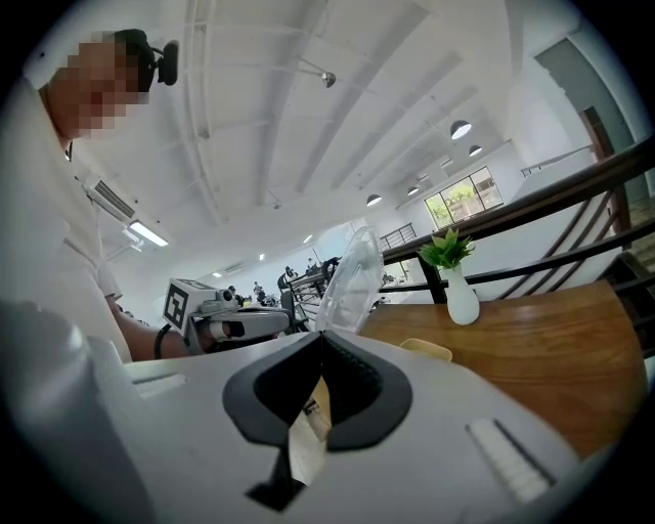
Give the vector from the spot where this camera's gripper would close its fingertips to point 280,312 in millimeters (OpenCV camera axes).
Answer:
(-50, 19, 87)

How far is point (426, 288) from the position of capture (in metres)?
0.70

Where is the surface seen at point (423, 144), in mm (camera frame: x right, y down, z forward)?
(3530, -4055, 4279)

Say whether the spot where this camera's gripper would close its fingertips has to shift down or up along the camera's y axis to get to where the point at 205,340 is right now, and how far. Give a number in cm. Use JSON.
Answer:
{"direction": "down", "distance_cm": 6.5}

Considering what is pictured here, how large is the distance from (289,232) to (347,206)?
2.47 metres

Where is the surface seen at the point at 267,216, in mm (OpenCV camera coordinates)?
(-1835, -1334, 4748)

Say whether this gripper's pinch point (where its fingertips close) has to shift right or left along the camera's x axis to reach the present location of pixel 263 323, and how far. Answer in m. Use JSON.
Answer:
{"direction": "left", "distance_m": 0.071}

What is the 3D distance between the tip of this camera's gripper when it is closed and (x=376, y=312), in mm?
834

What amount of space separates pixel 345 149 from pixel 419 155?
3.16m

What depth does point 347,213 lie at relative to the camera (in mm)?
5759

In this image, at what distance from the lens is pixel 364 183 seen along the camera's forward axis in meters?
5.81

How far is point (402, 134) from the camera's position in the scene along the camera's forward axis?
3731 mm

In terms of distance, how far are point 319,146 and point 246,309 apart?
14.556 ft

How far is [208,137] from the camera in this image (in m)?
1.60

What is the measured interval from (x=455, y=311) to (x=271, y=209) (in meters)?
5.20

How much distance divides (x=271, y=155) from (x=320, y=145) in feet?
4.66

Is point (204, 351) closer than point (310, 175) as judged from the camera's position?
Yes

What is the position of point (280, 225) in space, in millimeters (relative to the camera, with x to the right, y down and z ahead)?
(-1425, -1050, 4903)

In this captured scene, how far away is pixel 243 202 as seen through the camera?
4.16 metres

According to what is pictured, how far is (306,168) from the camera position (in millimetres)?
4210

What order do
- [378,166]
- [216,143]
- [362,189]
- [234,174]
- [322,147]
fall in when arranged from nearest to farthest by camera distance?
[216,143] → [234,174] → [322,147] → [378,166] → [362,189]

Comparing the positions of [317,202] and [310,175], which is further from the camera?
[317,202]

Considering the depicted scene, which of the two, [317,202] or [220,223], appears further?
[317,202]

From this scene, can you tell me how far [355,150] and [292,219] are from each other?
2.99 meters

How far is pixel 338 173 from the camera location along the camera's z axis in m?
5.10

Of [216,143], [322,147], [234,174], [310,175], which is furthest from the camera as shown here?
[310,175]

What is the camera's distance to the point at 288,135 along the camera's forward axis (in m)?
2.75
